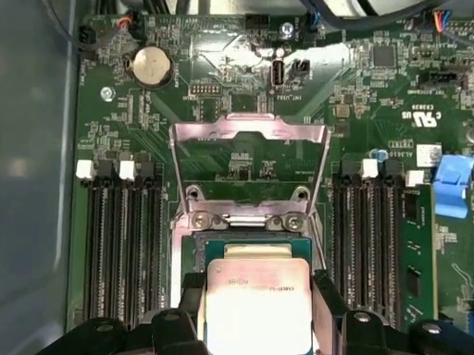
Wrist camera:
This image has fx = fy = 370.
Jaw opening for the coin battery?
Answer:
approx. 0.8 inches
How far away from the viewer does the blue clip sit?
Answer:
approx. 7.3 inches
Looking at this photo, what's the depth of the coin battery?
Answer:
approx. 7.4 inches
